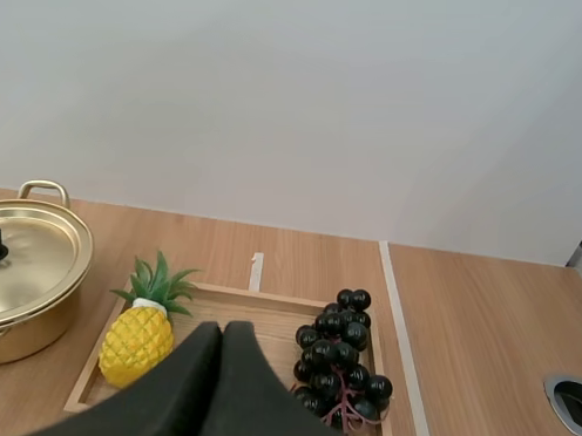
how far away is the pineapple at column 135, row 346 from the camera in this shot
~35.7 centimetres.
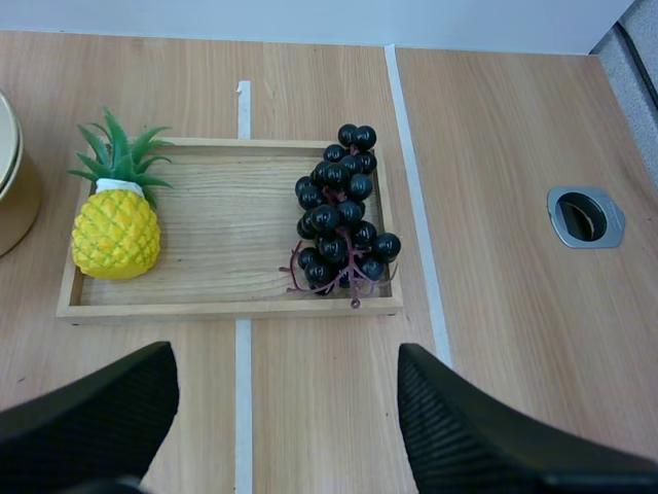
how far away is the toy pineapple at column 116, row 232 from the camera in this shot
~27.5 centimetres.
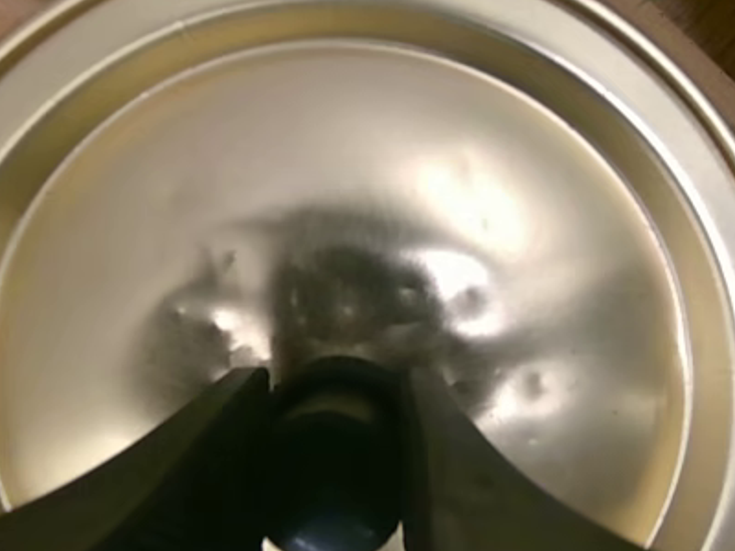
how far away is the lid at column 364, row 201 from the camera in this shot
~13.5 centimetres.
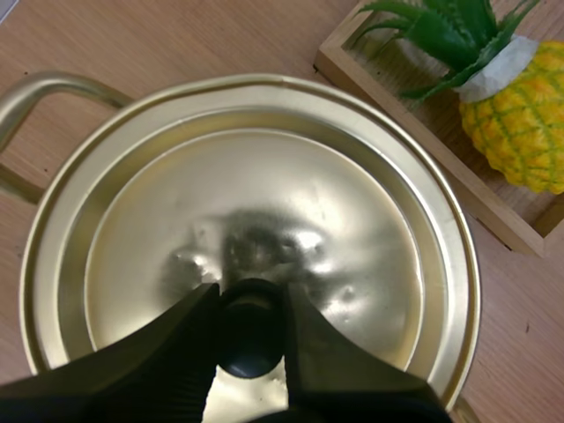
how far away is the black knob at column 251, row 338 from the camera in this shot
~11.0 centimetres.
